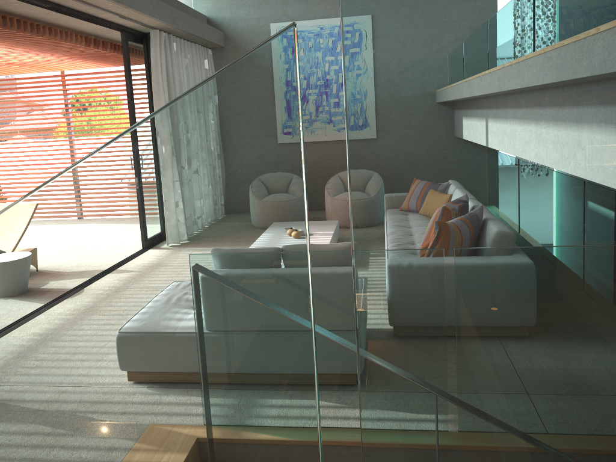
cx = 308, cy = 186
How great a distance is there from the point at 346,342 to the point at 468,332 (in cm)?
214

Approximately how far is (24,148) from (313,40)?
1444 centimetres

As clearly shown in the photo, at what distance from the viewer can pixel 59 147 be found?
1887 centimetres

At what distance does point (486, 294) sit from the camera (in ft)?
1.74

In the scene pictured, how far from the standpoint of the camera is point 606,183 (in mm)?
502

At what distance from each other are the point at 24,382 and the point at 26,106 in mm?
10770

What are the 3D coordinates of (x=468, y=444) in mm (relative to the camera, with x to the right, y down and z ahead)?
(168, 270, 556)

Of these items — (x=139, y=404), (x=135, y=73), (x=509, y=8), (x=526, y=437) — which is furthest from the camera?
(x=135, y=73)

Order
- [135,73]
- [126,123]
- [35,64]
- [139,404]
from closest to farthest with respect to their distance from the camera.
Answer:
[139,404]
[135,73]
[35,64]
[126,123]

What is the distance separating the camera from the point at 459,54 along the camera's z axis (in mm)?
503

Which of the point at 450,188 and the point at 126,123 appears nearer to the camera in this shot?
the point at 450,188

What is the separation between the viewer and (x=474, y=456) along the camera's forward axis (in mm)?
556

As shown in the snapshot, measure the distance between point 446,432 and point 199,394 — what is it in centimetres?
27

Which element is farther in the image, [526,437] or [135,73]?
[135,73]

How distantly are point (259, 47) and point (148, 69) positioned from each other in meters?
7.44

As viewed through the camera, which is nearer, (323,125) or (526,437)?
(526,437)

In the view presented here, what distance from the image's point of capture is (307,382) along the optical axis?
570mm

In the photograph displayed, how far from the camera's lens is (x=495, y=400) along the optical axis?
1.79 ft

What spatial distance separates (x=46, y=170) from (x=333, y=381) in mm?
16952

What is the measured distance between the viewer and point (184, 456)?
0.60m

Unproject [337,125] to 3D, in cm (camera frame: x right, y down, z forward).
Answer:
(51, -105, 918)

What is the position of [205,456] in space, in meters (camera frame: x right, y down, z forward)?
(-0.12, 0.31, 0.60)

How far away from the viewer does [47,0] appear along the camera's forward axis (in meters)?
5.23
